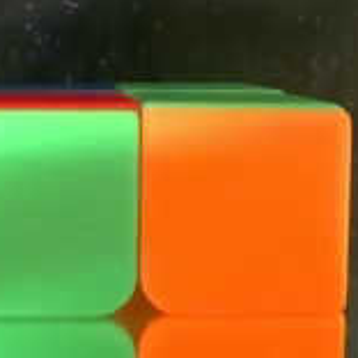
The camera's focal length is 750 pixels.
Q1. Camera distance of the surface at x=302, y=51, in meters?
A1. 0.142 m

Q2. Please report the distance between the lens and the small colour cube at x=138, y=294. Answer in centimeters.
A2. 9.2 cm

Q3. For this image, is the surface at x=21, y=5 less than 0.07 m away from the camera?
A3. no

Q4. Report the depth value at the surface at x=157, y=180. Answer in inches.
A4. 3.5 in

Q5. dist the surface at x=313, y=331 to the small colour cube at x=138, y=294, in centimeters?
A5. 2.2 cm

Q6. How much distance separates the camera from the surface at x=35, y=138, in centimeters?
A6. 8.7 cm

